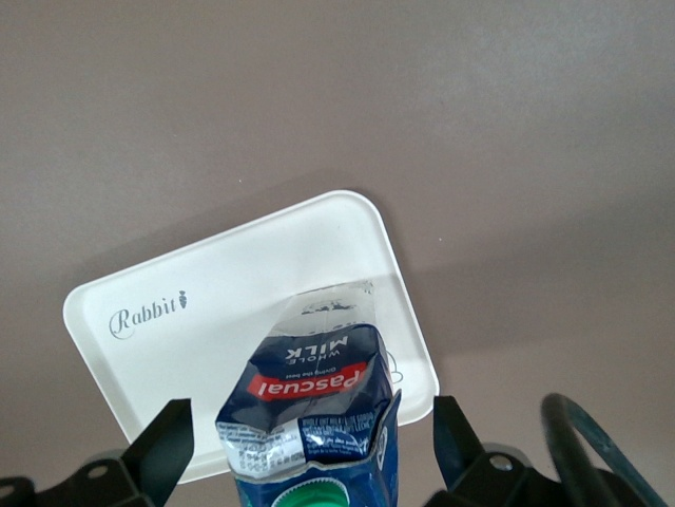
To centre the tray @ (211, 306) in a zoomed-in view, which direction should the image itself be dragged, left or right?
right

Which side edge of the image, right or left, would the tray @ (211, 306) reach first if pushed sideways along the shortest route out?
left

